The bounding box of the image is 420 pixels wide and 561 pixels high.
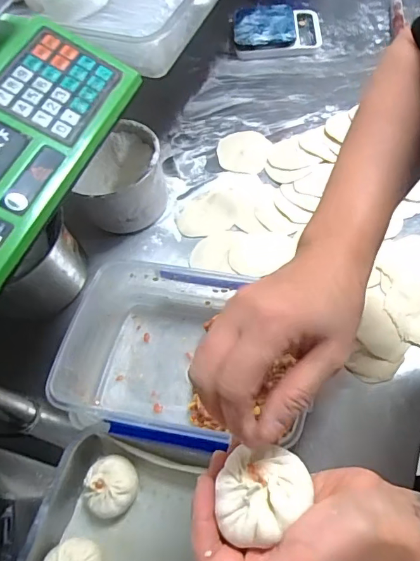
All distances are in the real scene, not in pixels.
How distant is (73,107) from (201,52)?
1.837ft

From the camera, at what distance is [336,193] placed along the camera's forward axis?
0.321 meters

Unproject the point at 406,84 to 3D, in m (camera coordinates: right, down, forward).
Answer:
(0.149, -0.149, 0.318)

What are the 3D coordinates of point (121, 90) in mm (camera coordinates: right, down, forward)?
(-94, -210, 511)

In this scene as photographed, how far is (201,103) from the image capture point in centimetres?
90.0

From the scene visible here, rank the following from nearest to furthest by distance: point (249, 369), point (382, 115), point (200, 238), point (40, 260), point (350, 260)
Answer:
point (249, 369) < point (350, 260) < point (382, 115) < point (40, 260) < point (200, 238)

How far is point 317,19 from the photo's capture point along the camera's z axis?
3.164ft

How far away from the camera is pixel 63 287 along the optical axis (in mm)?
717

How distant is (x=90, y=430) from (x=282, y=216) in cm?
42.1

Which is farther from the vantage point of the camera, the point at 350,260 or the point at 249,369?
the point at 350,260

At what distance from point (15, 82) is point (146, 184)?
0.810ft

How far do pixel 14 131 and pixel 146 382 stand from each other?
341 millimetres

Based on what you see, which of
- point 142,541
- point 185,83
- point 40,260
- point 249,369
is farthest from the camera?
point 185,83

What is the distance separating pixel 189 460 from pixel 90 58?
473 mm

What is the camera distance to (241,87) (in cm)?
90.4

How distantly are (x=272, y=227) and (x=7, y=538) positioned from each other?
1.732ft

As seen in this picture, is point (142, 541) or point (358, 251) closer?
point (358, 251)

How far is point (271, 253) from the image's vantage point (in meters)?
0.704

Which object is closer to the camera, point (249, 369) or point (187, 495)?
point (249, 369)

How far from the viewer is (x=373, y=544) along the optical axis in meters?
0.241

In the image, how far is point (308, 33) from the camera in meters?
0.937

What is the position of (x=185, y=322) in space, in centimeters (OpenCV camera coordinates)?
(-3.2, 6.2, 66.8)

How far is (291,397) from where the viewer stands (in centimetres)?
25.4
